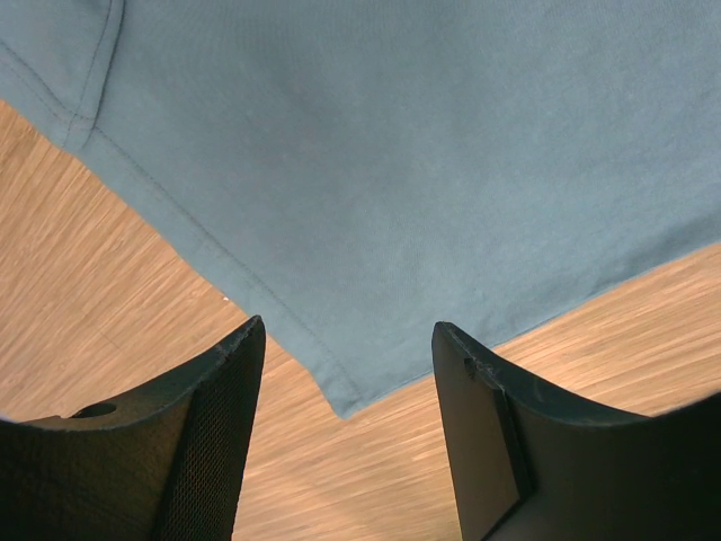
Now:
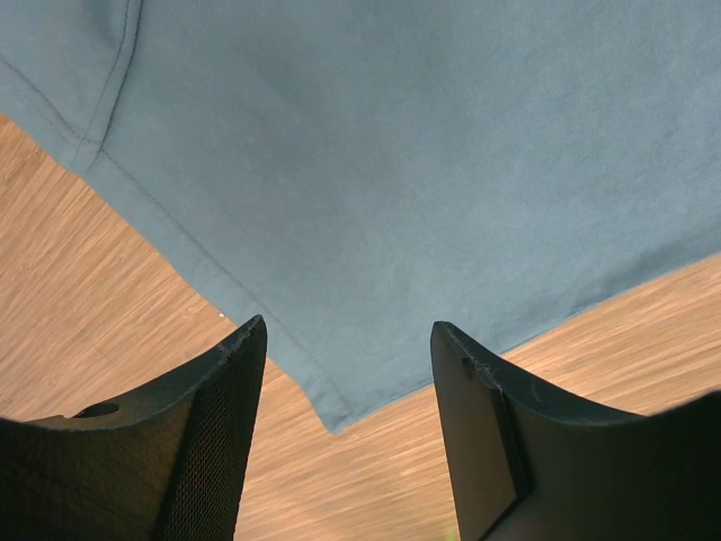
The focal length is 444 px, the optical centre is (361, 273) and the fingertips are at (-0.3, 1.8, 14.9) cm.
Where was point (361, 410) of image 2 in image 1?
[371, 395]
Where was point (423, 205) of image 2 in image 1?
[433, 180]
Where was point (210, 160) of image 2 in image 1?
[208, 136]
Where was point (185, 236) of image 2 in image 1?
[185, 216]
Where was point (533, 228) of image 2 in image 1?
[552, 202]
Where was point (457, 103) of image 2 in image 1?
[470, 66]
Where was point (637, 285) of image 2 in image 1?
[664, 263]
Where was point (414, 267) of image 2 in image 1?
[424, 246]
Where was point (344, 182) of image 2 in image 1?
[349, 156]
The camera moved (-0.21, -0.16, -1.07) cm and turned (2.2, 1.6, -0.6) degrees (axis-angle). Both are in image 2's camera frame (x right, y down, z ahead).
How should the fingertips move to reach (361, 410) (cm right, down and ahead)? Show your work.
Match in image 1: (371, 395)
Lens distortion: small
With the camera's turn undone = (371, 395) rotated by (-2.2, -1.6, 0.6) degrees = (357, 414)
Parallax in x = 357 - 361 = -4 px, too small to triangulate
Depth by eye ≈ 29.3 cm
Right of the camera = (x - centre x) · depth / focal length = (361 - 361) · 29.3 / 444 = 0.0 cm
Down from the camera = (y - centre y) · depth / focal length = (410 - 273) · 29.3 / 444 = 9.0 cm
From the fingertips = (right, down, depth) - fingertips = (0.0, 9.0, 29.3) - (-0.3, 1.8, 14.9) = (0.3, 7.2, 14.4) cm
Between the fingers? no
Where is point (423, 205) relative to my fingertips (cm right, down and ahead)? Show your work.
Match in image 1: (433, 180)
Lens distortion: small
With the camera's turn undone = (433, 180) rotated by (-2.2, -1.6, 0.6) degrees = (421, 199)
Parallax in y = 199 - 205 = -6 px, too small to triangulate
Depth by eye ≈ 20.9 cm
Right of the camera = (x - centre x) · depth / focal length = (423 - 361) · 20.9 / 444 = 2.9 cm
Down from the camera = (y - centre y) · depth / focal length = (205 - 273) · 20.9 / 444 = -3.2 cm
From the fingertips = (right, down, depth) - fingertips = (2.9, -3.2, 20.9) - (-0.3, 1.8, 14.9) = (3.2, -5.0, 6.0) cm
Between the fingers? no
